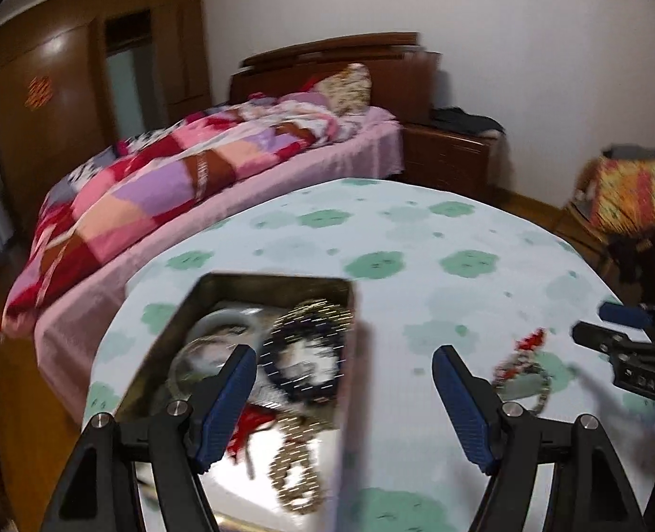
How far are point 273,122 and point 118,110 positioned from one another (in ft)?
9.75

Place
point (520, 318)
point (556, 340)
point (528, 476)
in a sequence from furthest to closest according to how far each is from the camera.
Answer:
point (520, 318)
point (556, 340)
point (528, 476)

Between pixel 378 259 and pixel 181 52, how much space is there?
3.54m

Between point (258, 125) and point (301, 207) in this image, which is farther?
point (258, 125)

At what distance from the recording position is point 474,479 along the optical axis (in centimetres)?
13.2

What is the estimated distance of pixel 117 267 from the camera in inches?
25.40

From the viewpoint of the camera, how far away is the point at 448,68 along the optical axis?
140.5 centimetres

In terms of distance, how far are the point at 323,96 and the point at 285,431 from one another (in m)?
1.79

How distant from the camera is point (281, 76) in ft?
6.50

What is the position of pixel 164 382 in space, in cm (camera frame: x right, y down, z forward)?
(-13.3, 9.2, 19.6)

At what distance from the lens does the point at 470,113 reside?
149.0 cm

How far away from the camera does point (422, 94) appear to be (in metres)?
1.42

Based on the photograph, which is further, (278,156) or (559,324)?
(278,156)

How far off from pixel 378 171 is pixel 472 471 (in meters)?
1.46

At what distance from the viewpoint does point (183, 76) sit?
98.07 inches

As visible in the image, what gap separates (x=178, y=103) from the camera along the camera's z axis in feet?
8.49

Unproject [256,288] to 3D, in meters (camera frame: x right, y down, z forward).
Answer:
(-0.066, 0.021, 0.265)

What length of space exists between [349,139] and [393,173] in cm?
36.9

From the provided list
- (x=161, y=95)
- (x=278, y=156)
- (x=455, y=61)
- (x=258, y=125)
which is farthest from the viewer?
(x=161, y=95)

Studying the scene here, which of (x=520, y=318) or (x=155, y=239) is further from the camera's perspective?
(x=155, y=239)

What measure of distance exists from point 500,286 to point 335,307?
175mm

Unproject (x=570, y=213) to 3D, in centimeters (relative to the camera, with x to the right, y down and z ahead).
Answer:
(86.0, -19.5, 76.5)

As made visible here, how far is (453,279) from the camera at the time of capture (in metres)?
0.29
